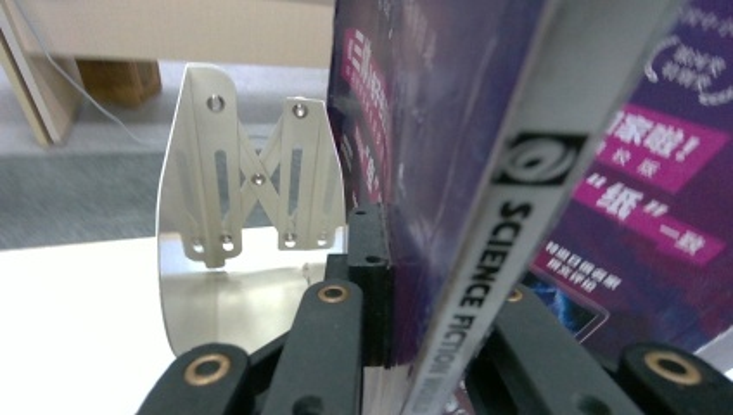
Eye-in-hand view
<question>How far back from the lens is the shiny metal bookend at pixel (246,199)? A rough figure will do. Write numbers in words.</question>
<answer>twenty-six centimetres</answer>
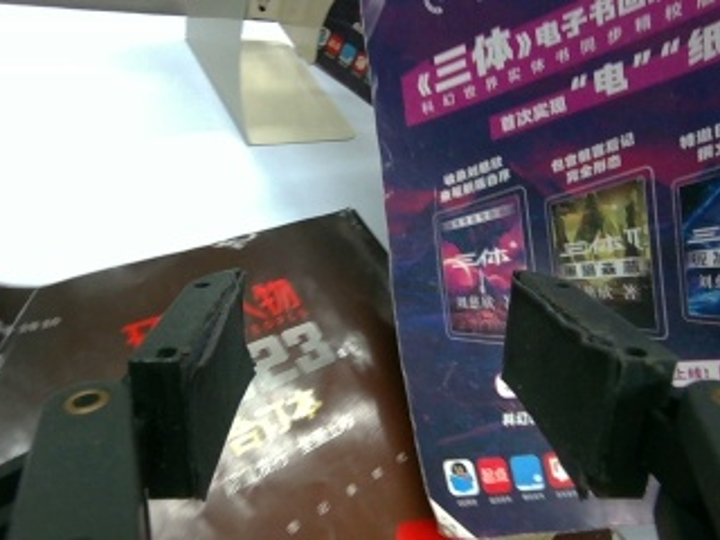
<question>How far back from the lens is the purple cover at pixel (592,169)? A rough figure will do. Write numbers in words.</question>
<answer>twenty centimetres</answer>
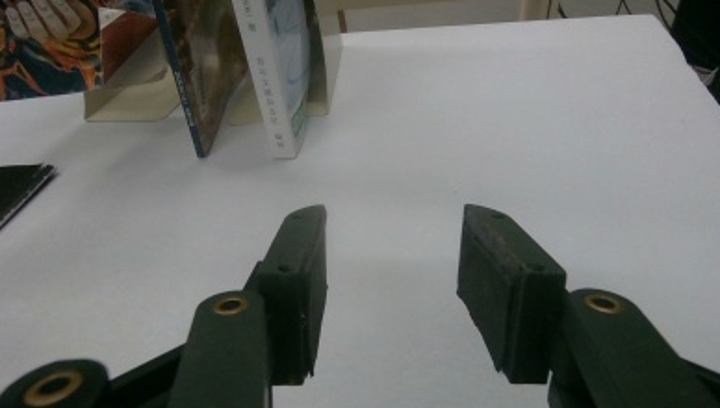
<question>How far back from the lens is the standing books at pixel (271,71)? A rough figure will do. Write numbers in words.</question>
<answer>twenty-four centimetres</answer>
